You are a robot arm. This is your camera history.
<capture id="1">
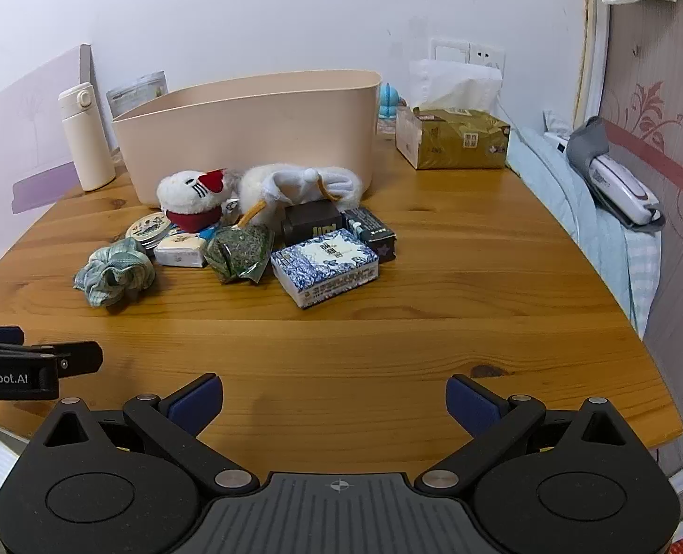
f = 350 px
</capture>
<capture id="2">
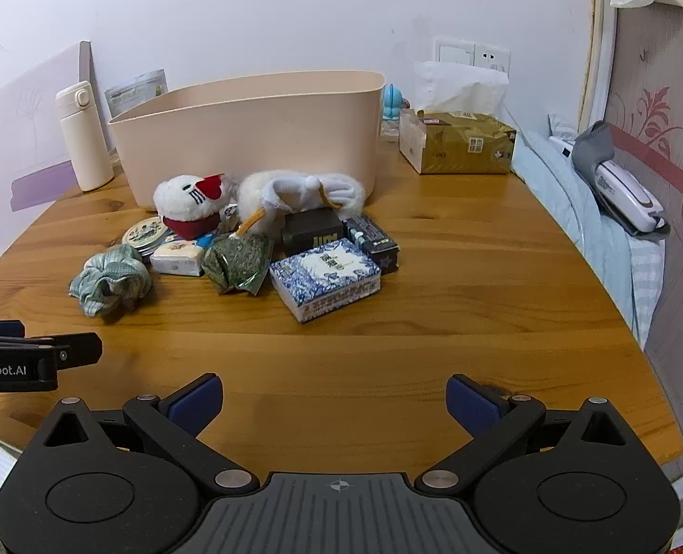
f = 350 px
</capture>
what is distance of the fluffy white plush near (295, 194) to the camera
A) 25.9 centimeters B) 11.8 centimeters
A) 25.9 centimeters
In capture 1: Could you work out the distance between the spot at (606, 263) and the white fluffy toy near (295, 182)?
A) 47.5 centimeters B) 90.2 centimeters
A) 47.5 centimeters
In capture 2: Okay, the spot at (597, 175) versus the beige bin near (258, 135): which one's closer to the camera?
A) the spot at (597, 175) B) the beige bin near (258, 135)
B) the beige bin near (258, 135)
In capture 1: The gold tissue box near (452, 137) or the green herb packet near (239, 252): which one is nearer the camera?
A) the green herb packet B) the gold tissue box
A) the green herb packet
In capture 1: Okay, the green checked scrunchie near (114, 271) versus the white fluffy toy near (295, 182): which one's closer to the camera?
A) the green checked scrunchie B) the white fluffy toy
A) the green checked scrunchie
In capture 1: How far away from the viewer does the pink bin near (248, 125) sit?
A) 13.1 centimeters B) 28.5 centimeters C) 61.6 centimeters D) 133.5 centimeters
B) 28.5 centimeters
